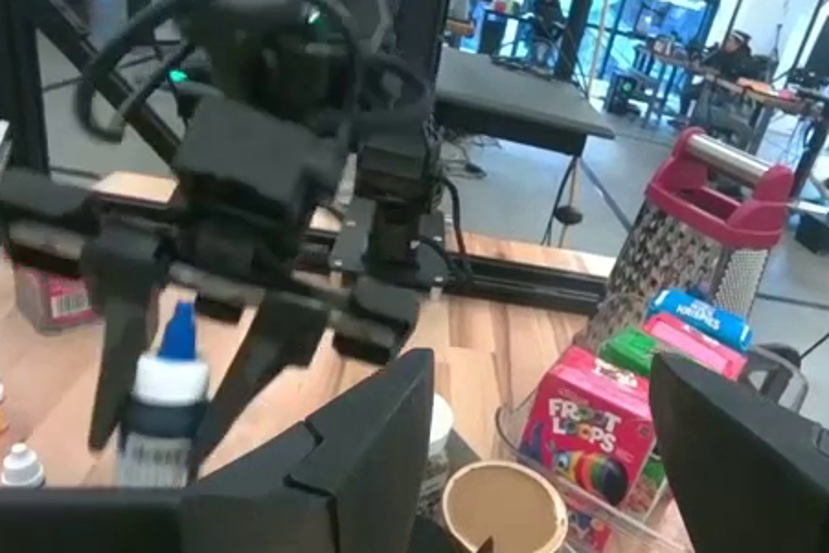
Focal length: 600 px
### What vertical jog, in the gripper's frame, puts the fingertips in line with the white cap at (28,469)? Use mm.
It's 154 mm down.

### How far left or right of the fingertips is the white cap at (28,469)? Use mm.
Looks like 262 mm to the left.

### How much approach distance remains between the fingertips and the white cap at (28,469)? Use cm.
Roughly 16.1 cm ahead of the tips.

